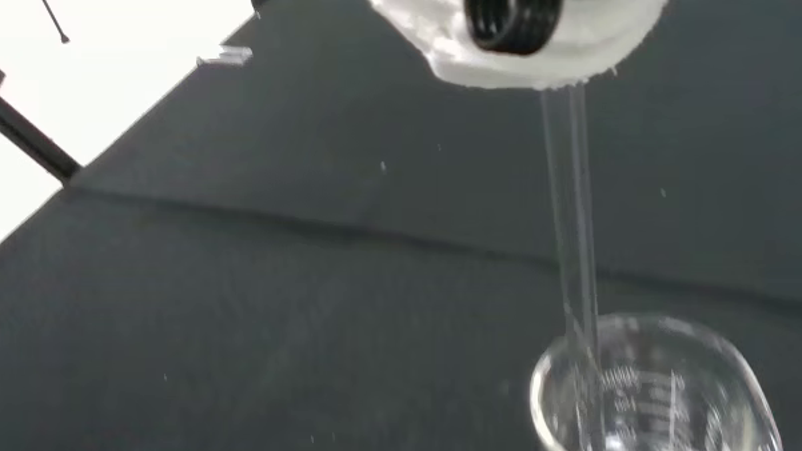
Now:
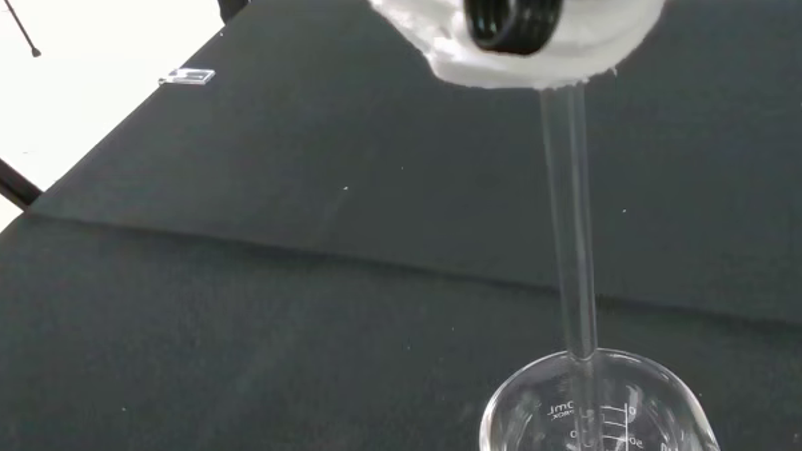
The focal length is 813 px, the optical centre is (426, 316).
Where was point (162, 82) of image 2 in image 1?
[200, 62]
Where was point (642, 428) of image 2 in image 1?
[689, 401]
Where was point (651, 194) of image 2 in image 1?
[691, 175]
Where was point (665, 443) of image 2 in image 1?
[712, 414]
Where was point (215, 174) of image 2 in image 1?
[252, 152]
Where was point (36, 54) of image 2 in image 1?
[65, 40]
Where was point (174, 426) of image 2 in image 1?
[213, 396]
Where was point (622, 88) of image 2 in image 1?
[661, 71]
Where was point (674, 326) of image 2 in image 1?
[715, 306]
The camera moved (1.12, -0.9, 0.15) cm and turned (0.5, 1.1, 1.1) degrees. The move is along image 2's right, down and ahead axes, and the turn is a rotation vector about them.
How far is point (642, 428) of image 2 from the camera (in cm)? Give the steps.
Match in image 1: (689, 401)
Lens distortion: small
Corrected for the turn = (689, 401) rotated by (-0.5, -1.1, -1.1) degrees = (674, 403)
Parallax in x = 674 − 642 = 32 px
Pixels from centre = 674 − 426 = 248 px
Depth = (focal length × move right − pixels from centre × move ahead) / parallax = (813 × 1.12 − 248 × 0.15) / 32 = (910.56 − 37.2) / 32 = 873.36 / 32 = 27.3 cm
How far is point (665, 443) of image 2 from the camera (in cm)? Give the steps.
Match in image 1: (712, 414)
Lens distortion: small
Corrected for the turn = (712, 414) rotated by (-0.5, -1.1, -1.1) degrees = (697, 415)
Parallax in x = 697 − 665 = 32 px
Pixels from centre = 697 − 426 = 271 px
Depth = (focal length × move right − pixels from centre × move ahead) / parallax = (813 × 1.12 − 271 × 0.15) / 32 = (910.56 − 40.65) / 32 = 869.91 / 32 = 27.2 cm
